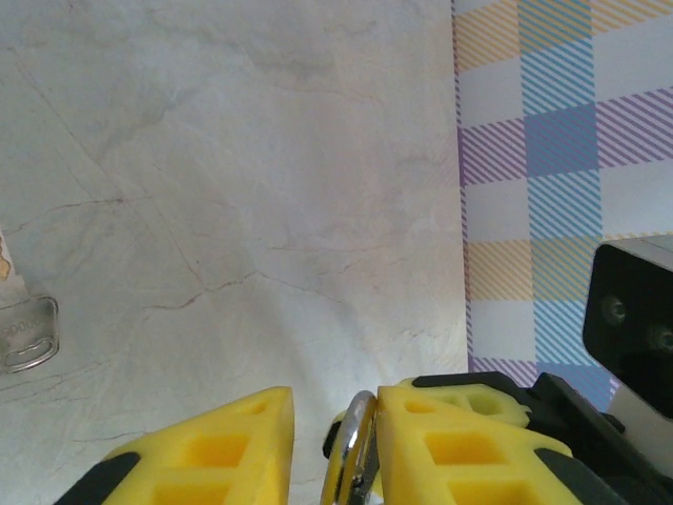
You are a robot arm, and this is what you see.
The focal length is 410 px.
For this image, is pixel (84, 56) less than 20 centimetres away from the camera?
yep

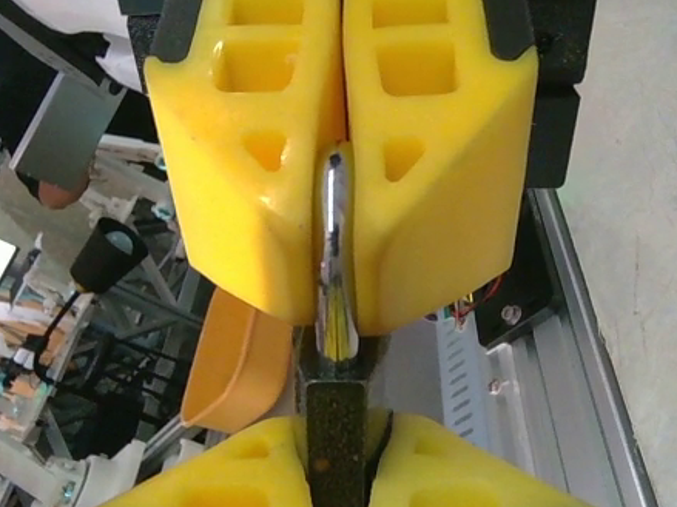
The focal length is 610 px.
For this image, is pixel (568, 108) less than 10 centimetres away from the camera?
nope

